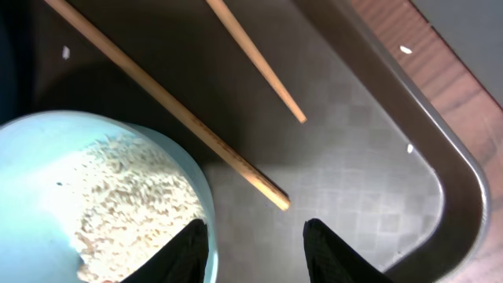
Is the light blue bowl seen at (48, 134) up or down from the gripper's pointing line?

Up

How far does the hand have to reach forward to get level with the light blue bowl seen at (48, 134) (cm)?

~3.7cm

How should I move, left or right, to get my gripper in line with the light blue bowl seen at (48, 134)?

Left

